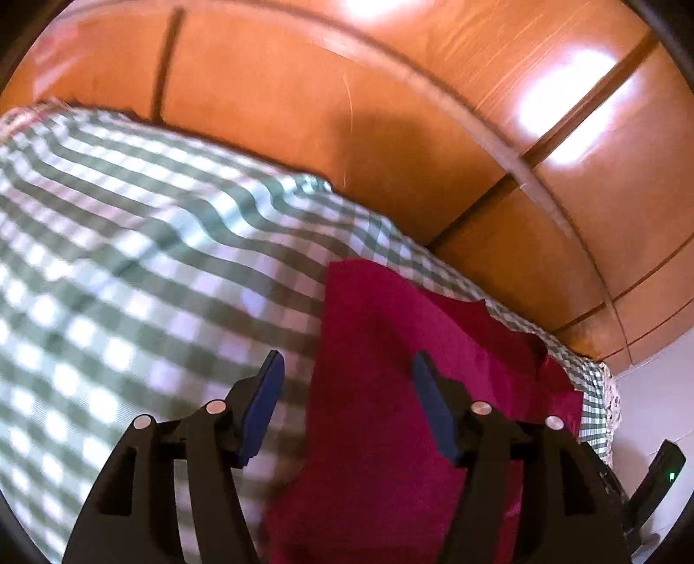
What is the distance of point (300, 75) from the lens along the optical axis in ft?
0.642

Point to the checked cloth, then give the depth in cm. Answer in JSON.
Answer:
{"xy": [129, 282], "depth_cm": 11.2}

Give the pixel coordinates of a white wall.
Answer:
[659,390]

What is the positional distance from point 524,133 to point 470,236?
0.518ft

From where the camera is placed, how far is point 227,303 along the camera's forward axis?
0.457 ft

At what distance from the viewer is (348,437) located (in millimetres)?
125

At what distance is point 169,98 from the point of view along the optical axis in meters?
0.204

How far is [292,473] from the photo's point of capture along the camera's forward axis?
0.113 m

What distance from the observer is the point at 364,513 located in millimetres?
101

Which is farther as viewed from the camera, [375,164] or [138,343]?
[375,164]

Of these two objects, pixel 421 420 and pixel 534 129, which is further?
pixel 534 129

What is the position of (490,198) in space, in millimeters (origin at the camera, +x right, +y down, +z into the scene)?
(172, -115, 274)

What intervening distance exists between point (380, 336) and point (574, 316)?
546mm

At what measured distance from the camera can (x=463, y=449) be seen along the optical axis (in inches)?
2.53

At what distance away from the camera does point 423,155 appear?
252 millimetres

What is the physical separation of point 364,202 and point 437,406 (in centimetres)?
26.9

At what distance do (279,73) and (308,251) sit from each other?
19.2 cm

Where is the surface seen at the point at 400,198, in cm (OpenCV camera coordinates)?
(6.3, -11.3, 30.1)

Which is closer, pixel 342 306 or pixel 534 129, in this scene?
pixel 342 306

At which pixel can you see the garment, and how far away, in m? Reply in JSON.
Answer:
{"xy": [390, 390], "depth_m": 0.141}
